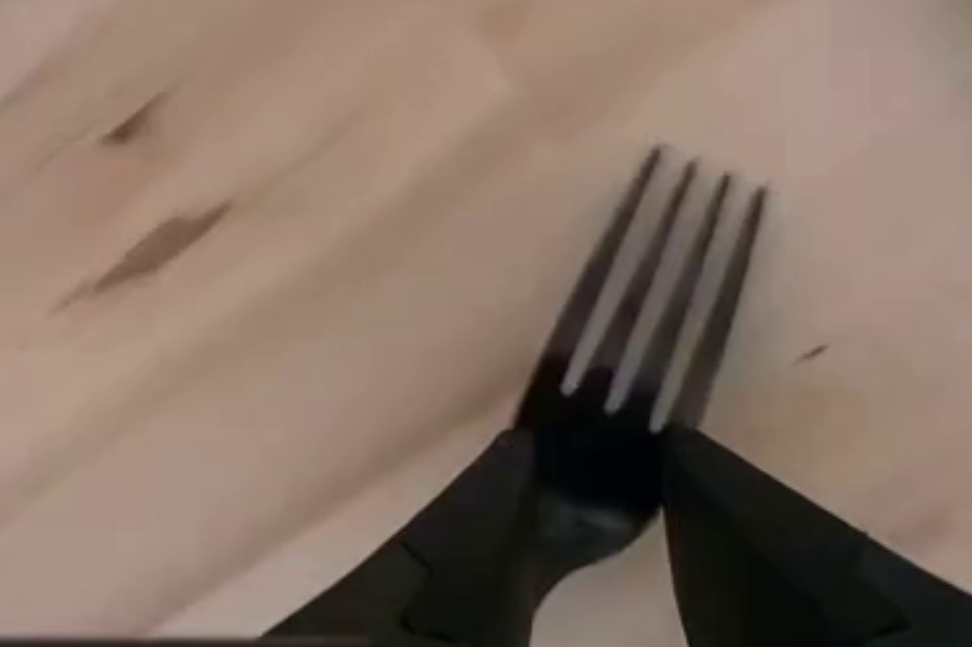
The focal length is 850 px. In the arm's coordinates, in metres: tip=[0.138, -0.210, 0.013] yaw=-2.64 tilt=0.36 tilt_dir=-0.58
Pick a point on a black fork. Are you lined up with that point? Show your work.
Black fork: pixel (596, 449)
Going straight down, the gripper lands at: (612, 451)
Gap right in the picture ≈ -0.002 m
Gap up in the picture ≈ 0.000 m
Picture right, in the arm's axes = (cos(yaw), sin(yaw)) = (cos(-2.64), sin(-2.64)) = (-0.877, -0.481)
Picture up, in the arm's axes = (-sin(yaw), cos(yaw)) = (0.481, -0.877)
Move = gap right × picture right + gap up × picture up = -0.002 × (-0.877, -0.481) + 0.000 × (0.481, -0.877) = (0.002, 0.001) m
Goal = tip + move = (0.138, -0.210) + (0.002, 0.001) = (0.140, -0.209) m
Distance to move = √(0.002² + 0.001²) = 0.002 m
Lined up (within 0.02 m)? 0.002 < 0.02, so yes
